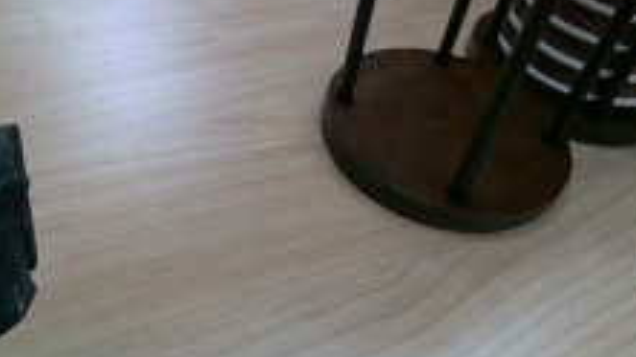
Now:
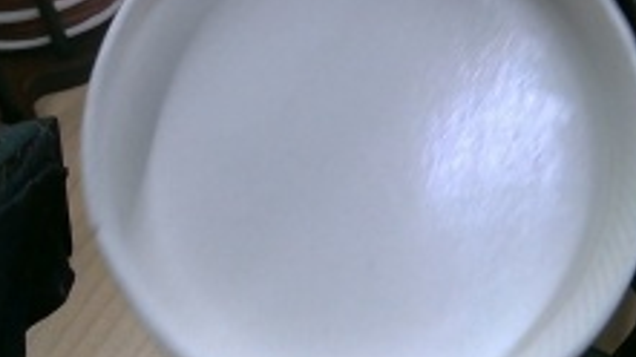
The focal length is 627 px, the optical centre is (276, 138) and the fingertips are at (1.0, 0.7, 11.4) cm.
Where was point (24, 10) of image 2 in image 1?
[580, 61]
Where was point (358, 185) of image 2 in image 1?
out of view
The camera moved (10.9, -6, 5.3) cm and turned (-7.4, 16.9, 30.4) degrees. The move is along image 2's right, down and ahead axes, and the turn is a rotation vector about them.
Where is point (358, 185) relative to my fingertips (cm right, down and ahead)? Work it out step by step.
Match in image 1: out of view, so can't triangulate
Depth by eye ≈ 7.9 cm
Right of the camera = (x − centre x) × depth / focal length = (358 − 276) × 7.9 / 627 = 1.0 cm
Down from the camera = (y − centre y) × depth / focal length = (185 − 138) × 7.9 / 627 = 0.6 cm
From the fingertips = (right, down, depth) − fingertips = (1.0, 0.6, 7.9) − (1.0, 0.7, 11.4) = (0.0, -0.1, -3.5) cm
Would closing now pinch that exact spot? maybe
